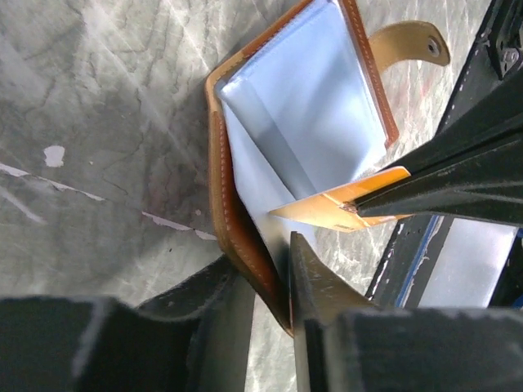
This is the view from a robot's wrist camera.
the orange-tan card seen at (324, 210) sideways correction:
Right by 2.1 cm
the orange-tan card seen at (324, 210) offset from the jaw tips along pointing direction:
0.7 cm
